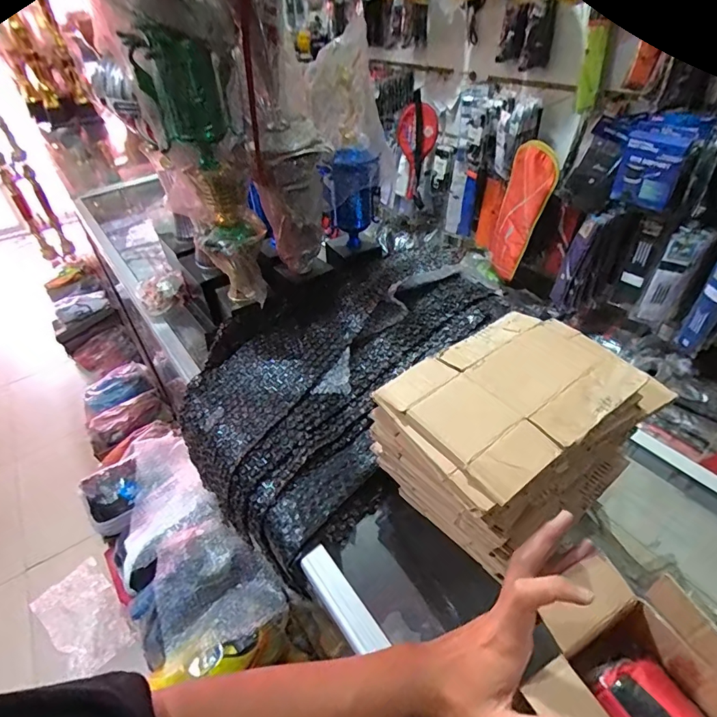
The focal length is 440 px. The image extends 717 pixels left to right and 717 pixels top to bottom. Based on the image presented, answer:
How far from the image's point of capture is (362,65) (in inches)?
24.59

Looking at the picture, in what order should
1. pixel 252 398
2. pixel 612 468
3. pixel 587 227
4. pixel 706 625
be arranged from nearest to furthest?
pixel 706 625, pixel 612 468, pixel 252 398, pixel 587 227

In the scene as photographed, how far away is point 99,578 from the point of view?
1.500 m

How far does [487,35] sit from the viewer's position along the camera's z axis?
1.923 m

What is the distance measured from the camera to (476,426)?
39.7 centimetres

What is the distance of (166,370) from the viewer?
1899mm

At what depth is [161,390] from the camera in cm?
191.8

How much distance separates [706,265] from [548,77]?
0.989m

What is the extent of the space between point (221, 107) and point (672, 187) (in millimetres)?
1556

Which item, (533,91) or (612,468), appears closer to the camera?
(612,468)

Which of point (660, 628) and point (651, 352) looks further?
point (651, 352)

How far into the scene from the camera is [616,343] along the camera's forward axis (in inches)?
72.91

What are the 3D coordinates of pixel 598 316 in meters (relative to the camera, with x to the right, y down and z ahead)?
(1.138, -0.199, 2.103)

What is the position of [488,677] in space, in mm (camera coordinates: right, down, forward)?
(93, 229, 318)

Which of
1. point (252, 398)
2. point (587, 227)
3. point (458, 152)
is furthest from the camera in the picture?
point (458, 152)

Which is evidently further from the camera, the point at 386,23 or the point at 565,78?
the point at 386,23

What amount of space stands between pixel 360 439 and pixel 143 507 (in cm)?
87.4

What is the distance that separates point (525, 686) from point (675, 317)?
1.795m

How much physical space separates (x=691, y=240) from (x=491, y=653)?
167.6 centimetres

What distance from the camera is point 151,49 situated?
481mm

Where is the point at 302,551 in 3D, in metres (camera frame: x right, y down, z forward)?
(-0.060, 0.208, 0.478)

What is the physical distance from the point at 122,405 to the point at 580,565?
188.6cm

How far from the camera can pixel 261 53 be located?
51.1cm
